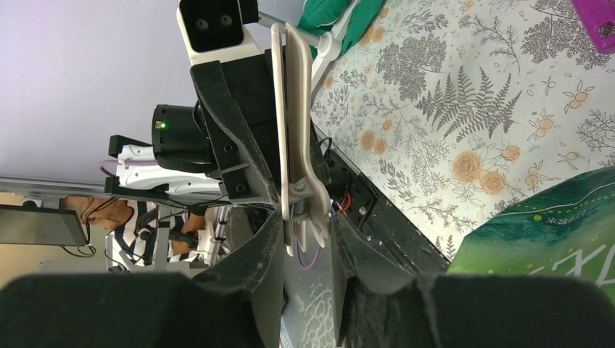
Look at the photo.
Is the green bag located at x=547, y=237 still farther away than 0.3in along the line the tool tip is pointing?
Yes.
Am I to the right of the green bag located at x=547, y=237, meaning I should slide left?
No.
